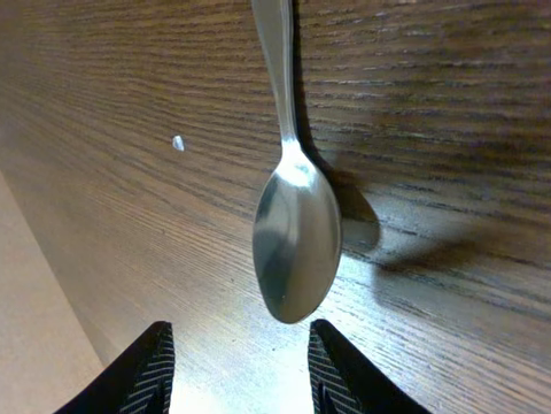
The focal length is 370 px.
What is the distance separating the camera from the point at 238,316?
154mm

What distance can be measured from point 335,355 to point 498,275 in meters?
0.034

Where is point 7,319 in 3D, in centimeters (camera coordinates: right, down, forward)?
(-30.9, 12.9, 40.2)

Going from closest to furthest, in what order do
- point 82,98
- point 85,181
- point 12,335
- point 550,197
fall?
point 550,197, point 82,98, point 85,181, point 12,335

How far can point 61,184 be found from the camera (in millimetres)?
242

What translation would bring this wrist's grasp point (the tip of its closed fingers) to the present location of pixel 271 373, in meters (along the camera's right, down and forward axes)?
(0.007, 0.036, 0.063)

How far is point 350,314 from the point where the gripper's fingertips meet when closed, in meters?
0.033

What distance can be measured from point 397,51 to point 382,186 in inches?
1.07

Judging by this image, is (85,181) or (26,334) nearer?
(85,181)

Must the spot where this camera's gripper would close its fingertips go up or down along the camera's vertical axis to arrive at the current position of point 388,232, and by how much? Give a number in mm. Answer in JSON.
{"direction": "up", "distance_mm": 28}

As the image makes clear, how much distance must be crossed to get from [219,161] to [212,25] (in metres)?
0.039

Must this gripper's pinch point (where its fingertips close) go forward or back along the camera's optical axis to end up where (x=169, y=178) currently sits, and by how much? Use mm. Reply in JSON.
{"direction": "forward", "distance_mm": 45}

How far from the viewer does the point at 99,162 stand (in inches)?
7.04

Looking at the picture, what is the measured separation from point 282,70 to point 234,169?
0.119ft

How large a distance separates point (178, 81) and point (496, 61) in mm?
82

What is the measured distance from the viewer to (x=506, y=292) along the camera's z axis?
0.074 metres

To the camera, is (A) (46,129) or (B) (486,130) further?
(A) (46,129)

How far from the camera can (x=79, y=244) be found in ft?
0.922

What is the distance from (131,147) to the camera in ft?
0.490

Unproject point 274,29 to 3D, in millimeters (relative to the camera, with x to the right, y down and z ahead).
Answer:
(0, -38, 80)

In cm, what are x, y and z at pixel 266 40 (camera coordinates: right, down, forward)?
(-0.2, -3.7, 8.3)

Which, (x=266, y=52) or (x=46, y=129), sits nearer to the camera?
(x=266, y=52)

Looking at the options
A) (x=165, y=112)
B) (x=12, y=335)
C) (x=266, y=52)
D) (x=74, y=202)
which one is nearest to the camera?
(x=266, y=52)

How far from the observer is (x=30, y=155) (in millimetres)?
261

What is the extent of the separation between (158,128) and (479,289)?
4.18 inches

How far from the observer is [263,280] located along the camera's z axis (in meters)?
0.101

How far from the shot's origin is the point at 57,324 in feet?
1.474
